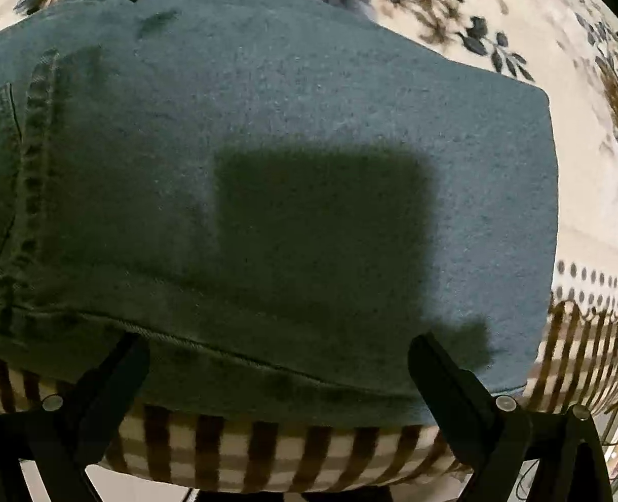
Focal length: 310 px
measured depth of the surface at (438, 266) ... 21.0 cm
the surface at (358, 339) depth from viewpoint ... 20.4 cm
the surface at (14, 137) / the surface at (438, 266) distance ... 36.5 cm
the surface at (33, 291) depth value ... 14.2 cm
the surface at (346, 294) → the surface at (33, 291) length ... 20.7 cm
